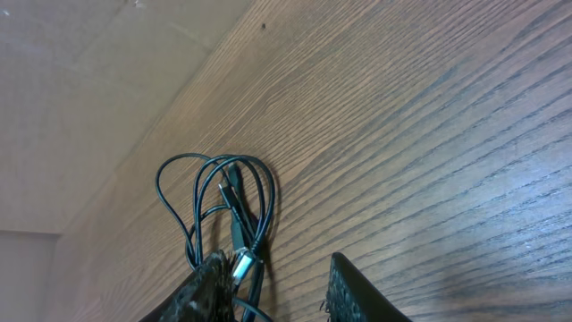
By my estimate, point (x=96, y=146) is 56.4 cm from the camera.
The scene depth at point (x=466, y=180) is 16.1 cm.
The image puts point (x=389, y=204) at a depth of 18.9 cm.
